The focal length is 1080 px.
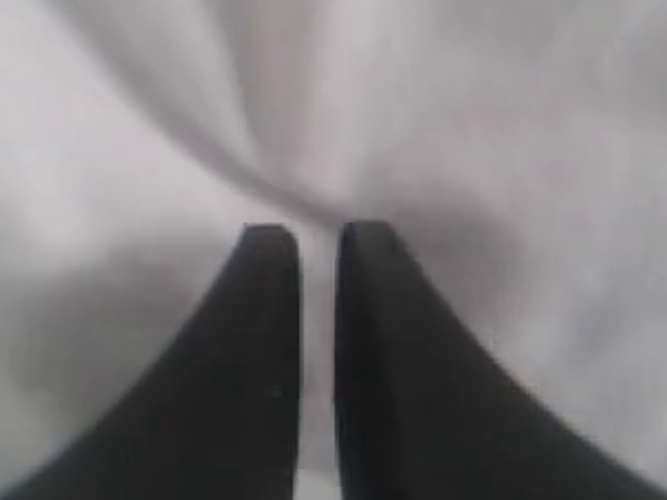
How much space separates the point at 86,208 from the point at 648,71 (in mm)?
77

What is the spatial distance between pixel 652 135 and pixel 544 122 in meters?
0.015

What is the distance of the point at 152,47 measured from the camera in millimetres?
137

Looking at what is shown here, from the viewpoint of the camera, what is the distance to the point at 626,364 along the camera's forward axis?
0.162 m

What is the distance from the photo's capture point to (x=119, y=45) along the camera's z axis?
13.7 cm

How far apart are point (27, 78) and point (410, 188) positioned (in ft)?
0.175

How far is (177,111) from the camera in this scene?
0.142 metres

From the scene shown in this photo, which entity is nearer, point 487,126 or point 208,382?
point 208,382

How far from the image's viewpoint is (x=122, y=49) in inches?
5.42

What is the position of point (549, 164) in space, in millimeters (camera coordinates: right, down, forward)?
(29, -12, 147)

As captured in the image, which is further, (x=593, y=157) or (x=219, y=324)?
(x=593, y=157)

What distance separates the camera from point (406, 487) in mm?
75

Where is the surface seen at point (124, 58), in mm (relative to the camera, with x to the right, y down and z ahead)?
(-27, -25, 139)

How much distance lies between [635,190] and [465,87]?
28 mm

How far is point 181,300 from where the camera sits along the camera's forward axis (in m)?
0.157

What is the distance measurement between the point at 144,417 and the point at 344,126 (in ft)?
0.224

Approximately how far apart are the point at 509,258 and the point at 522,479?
0.080 m

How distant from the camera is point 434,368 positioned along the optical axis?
0.093m

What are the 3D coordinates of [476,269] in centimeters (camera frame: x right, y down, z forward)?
(2.0, 0.3, 15.5)

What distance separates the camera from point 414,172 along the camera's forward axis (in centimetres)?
14.7

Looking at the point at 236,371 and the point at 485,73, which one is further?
the point at 485,73
